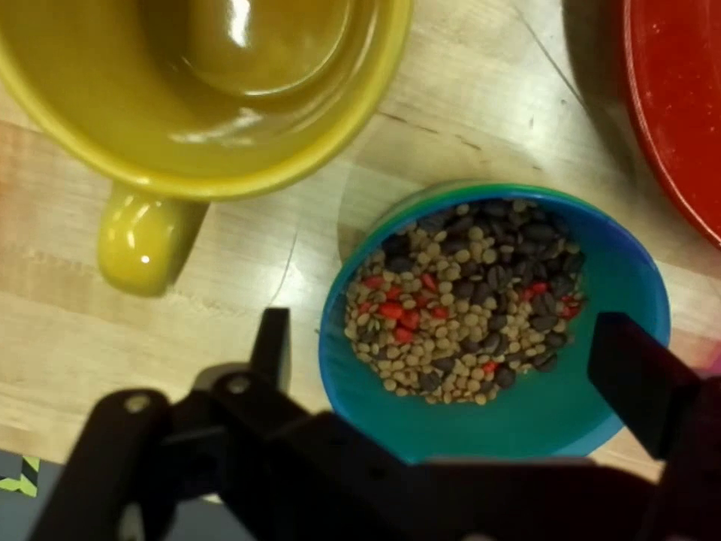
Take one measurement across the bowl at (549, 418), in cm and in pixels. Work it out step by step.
Physical size ≈ 12.0 cm
Edge pixels: (320, 326), (669, 313)
Apparent size = sqrt((669 - 320)^2 + (326 - 313)^2) = 349 px
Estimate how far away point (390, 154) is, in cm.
22.0
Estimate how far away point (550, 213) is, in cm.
20.6
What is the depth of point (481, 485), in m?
0.085
